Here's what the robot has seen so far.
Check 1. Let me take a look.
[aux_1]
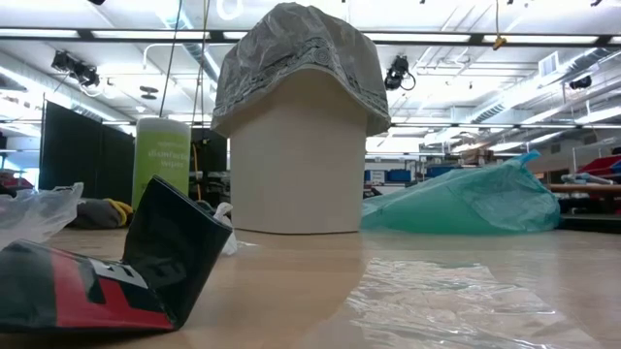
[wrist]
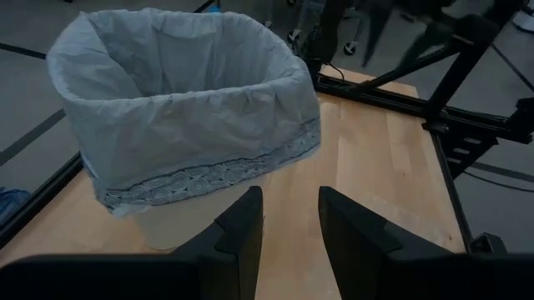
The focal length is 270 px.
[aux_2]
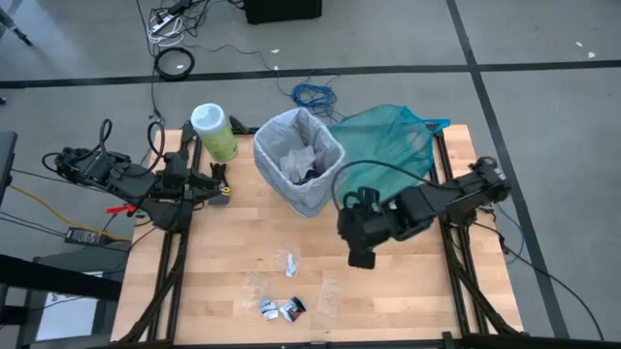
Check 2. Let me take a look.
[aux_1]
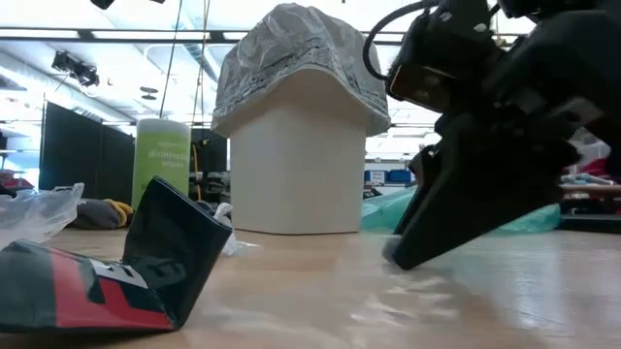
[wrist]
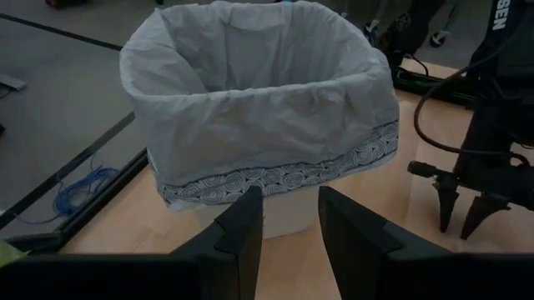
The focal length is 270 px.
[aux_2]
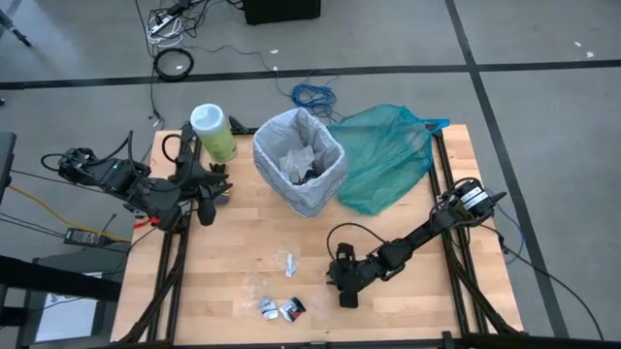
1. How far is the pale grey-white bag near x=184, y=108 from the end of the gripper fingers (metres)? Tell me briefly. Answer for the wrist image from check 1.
From the fingertips, the distance to the pale grey-white bag near x=184, y=108 comes to 0.146 metres.
